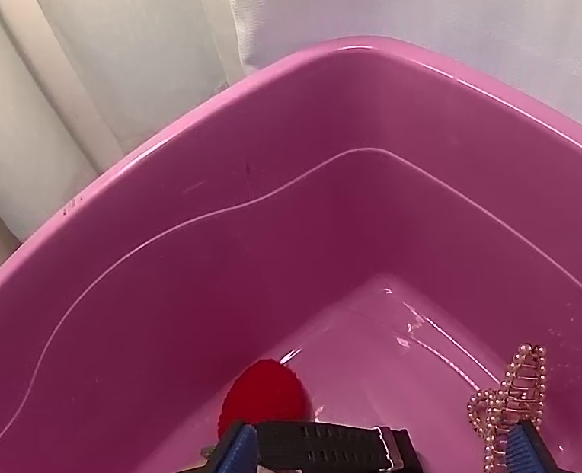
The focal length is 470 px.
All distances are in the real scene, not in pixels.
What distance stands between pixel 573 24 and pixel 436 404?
0.787ft

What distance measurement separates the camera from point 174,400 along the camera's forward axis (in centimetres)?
30.2

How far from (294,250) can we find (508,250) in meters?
0.131

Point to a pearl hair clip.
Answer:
[513, 412]

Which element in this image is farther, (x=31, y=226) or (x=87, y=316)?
(x=31, y=226)

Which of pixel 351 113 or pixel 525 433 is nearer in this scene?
pixel 525 433

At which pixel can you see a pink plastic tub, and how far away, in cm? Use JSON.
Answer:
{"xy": [75, 260], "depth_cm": 21.5}

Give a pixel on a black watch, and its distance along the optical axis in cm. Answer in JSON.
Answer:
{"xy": [350, 458], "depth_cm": 19.8}

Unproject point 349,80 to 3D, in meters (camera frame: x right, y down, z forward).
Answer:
(0.027, -0.082, 0.236)

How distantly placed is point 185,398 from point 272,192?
153 mm

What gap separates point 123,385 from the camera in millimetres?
268

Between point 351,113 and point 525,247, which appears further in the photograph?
point 351,113

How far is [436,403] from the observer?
0.929 ft

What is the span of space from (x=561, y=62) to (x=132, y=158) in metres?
0.199

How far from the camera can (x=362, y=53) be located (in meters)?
0.224

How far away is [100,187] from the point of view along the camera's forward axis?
0.208 meters

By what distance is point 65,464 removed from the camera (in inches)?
10.22

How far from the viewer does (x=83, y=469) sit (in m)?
0.271

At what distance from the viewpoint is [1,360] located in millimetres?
208

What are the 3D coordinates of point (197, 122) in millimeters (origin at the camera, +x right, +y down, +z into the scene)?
(-45, -55, 218)
